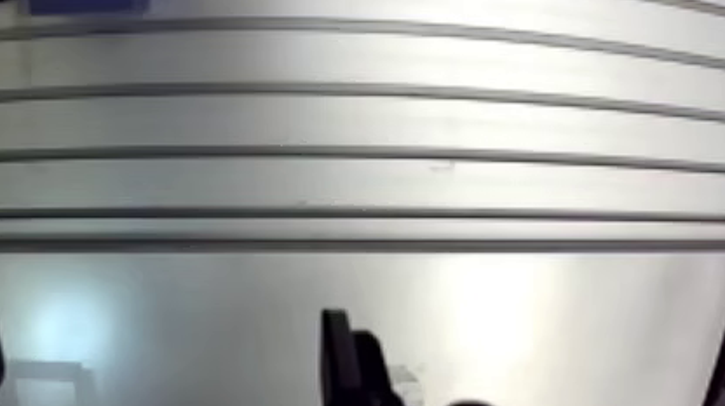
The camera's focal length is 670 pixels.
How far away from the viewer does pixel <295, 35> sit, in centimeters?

49.9 cm.

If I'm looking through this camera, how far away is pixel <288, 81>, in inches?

20.1 in.

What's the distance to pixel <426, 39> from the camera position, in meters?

0.515 m.

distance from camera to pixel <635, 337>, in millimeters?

609 mm.

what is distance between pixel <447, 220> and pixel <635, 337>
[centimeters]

23.4 cm.

